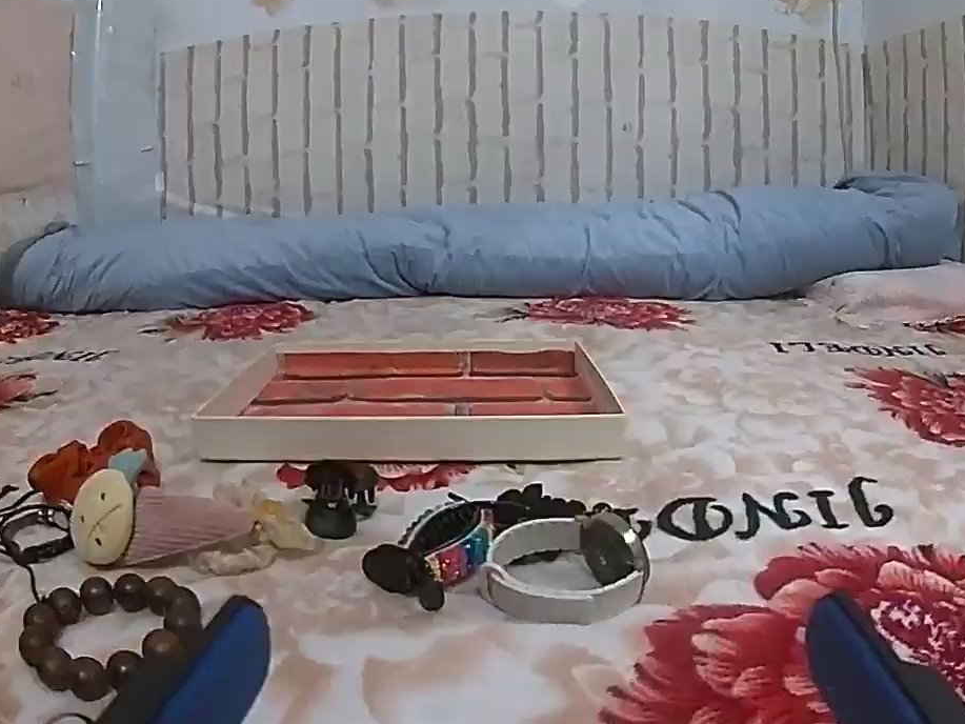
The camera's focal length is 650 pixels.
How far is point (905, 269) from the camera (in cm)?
101.1
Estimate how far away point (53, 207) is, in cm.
120.5
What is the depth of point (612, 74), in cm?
137.6
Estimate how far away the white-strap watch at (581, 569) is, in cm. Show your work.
Actual size ≈ 7.7 cm
Edge pixels: (482, 581), (648, 561)
Apparent size = √((648 − 482)² + (581 − 561)²) = 167 px
Distance = focal length × actual size / apparent size = 650 × 7.7 / 167 = 30.0 cm
